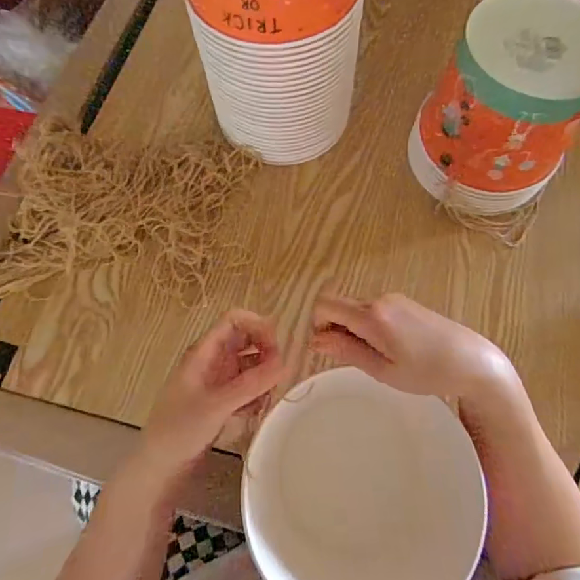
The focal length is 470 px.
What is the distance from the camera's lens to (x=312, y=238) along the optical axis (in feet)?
1.778

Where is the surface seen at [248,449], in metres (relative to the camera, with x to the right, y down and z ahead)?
(-0.029, 0.109, 0.346)

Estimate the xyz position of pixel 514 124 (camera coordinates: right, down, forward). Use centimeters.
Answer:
(20.0, -14.8, 40.0)

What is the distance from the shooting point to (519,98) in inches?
14.90

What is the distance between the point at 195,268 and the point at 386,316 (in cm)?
26.9

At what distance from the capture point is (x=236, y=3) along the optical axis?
0.355m

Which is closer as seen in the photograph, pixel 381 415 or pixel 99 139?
pixel 381 415

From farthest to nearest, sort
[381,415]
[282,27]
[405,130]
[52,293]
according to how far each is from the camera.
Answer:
[405,130]
[52,293]
[381,415]
[282,27]

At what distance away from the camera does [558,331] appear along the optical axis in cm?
50.4

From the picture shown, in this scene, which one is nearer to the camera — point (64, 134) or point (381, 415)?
point (381, 415)

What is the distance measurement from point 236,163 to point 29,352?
0.968 feet

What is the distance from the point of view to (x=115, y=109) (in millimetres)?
594

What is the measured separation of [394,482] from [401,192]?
0.307 m

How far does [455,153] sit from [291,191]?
0.627ft

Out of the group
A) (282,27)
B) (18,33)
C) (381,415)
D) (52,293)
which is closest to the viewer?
(282,27)

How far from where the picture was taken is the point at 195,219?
53.2 cm

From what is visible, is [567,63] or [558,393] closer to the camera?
[567,63]

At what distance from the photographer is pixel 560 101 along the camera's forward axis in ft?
1.210

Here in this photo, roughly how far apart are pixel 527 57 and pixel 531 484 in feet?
1.152

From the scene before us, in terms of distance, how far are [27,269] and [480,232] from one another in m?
0.497

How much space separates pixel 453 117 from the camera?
43.7cm

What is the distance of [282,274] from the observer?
0.530 metres

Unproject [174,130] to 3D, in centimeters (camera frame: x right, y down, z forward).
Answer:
(-14.4, -19.9, 57.9)
